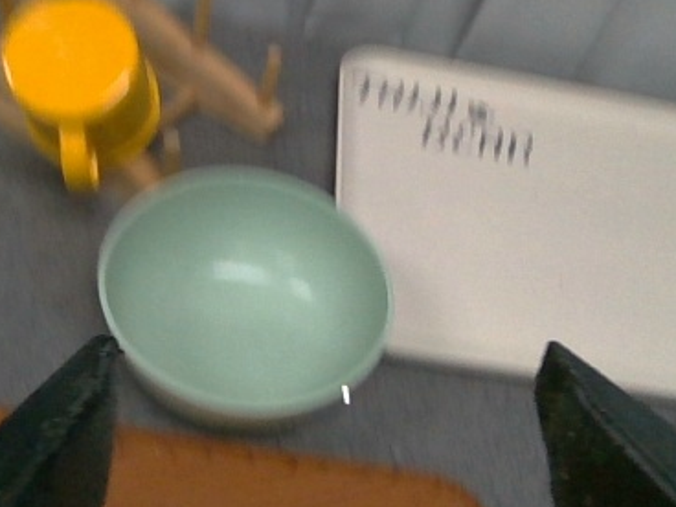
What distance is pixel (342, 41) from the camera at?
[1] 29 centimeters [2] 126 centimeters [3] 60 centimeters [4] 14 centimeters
3
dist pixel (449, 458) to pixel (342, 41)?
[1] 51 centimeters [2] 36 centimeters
2
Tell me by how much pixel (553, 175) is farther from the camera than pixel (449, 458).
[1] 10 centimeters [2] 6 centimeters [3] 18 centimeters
3
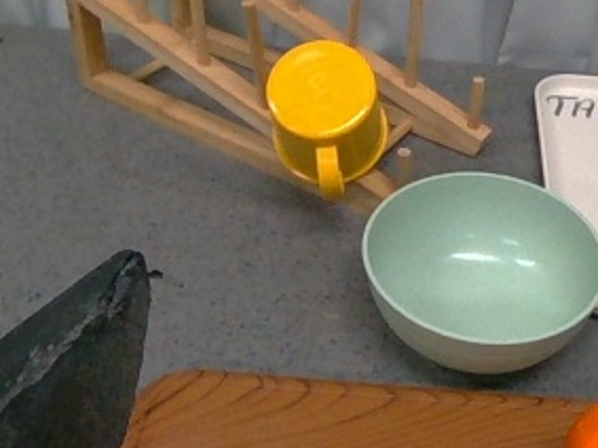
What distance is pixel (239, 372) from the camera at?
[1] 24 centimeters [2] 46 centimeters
2
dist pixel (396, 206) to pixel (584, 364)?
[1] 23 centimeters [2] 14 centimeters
2
